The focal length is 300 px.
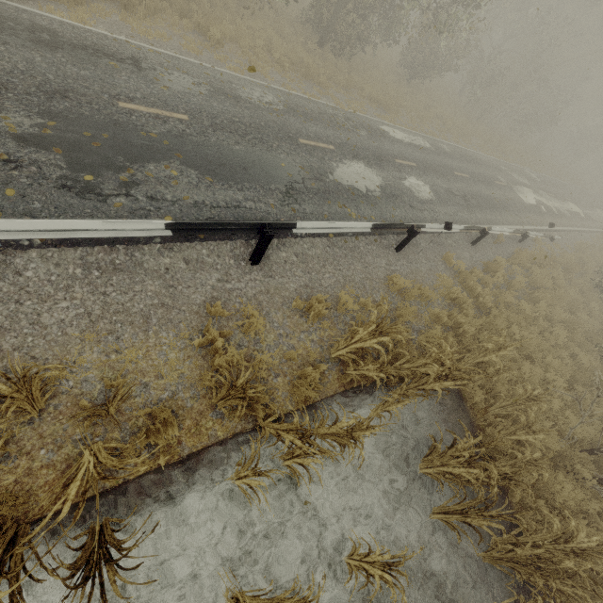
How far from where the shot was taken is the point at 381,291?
7840mm

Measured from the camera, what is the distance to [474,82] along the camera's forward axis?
27.3 metres

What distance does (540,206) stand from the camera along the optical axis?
67.8 ft

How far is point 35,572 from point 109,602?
2.77 feet

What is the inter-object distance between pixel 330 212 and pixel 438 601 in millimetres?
8188

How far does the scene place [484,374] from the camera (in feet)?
23.7

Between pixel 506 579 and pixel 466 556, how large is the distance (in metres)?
0.87

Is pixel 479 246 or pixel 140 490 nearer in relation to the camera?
pixel 140 490

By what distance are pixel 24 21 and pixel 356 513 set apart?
12518mm

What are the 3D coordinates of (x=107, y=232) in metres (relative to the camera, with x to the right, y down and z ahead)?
(-2.84, -1.02, 4.43)

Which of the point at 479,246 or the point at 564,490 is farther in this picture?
the point at 479,246

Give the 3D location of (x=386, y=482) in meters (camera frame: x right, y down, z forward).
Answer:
(1.52, 3.24, 5.38)

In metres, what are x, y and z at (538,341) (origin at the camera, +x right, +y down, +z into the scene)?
(7.09, 1.20, 9.02)

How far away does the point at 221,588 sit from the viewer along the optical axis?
12.3 feet

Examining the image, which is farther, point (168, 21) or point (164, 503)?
point (168, 21)

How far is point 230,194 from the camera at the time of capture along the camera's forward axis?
6906 mm

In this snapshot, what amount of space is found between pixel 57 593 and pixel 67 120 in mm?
7383

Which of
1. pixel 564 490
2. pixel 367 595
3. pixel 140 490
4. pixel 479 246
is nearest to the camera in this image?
pixel 140 490

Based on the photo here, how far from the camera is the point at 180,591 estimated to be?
11.8 ft

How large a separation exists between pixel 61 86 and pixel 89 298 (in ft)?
16.7

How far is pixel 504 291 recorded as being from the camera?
444 inches

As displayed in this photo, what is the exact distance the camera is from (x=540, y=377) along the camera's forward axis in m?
8.88

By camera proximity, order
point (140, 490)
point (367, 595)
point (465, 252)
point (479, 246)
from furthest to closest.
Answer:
point (479, 246) → point (465, 252) → point (367, 595) → point (140, 490)
